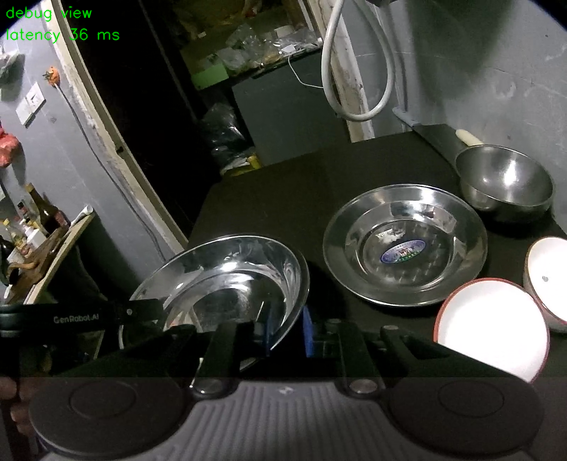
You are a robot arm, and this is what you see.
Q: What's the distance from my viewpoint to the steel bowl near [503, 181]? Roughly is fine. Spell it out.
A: two hundred sixteen millimetres
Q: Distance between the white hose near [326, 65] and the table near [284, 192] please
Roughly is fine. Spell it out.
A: three hundred five millimetres
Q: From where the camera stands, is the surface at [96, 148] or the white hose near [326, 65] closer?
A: the white hose near [326, 65]
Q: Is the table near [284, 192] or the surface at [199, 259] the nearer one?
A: the surface at [199, 259]
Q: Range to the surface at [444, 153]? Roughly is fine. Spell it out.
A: three hundred twenty-six millimetres
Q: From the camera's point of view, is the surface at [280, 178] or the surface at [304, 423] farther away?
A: the surface at [280, 178]
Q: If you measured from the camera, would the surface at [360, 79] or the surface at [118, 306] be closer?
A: the surface at [118, 306]
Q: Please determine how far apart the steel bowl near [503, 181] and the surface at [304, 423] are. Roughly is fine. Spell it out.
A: three hundred eighteen millimetres
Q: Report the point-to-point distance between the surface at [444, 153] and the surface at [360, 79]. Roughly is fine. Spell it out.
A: three hundred seventy-nine millimetres
